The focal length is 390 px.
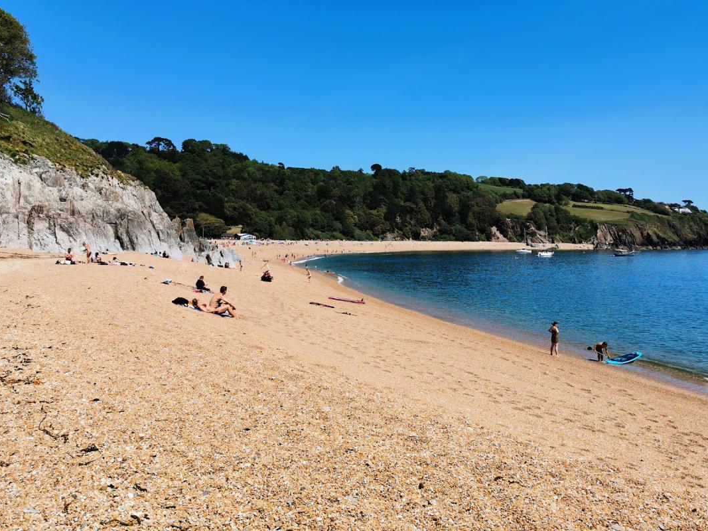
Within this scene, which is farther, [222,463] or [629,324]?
[629,324]

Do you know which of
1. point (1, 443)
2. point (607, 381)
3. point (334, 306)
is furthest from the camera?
point (334, 306)

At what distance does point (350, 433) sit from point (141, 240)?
117 feet

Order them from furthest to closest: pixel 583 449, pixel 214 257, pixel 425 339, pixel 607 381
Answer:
pixel 214 257 → pixel 425 339 → pixel 607 381 → pixel 583 449

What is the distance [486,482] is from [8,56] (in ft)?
171

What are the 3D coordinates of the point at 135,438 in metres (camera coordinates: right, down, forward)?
(-3.10, 2.45, 5.64)

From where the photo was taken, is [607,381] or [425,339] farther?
[425,339]

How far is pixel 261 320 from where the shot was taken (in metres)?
17.3

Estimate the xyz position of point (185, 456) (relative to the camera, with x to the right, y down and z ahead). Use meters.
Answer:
(-2.31, 2.62, 5.44)

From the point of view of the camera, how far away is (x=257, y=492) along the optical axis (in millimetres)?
4989

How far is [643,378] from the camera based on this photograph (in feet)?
53.7

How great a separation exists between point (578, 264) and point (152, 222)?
76.1 meters

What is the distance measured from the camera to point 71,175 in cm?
3271

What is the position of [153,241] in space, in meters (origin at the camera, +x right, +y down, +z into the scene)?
(-18.99, -2.23, 37.66)

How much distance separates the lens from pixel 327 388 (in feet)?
28.5

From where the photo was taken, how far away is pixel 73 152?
36746 millimetres

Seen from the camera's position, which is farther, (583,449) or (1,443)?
(583,449)

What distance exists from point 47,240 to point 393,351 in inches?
1098

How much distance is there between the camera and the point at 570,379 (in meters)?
14.6

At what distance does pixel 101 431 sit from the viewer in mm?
5652

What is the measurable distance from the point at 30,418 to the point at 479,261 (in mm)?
78630

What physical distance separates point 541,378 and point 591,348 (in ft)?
26.5

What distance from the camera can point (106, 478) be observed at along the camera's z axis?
15.5 ft
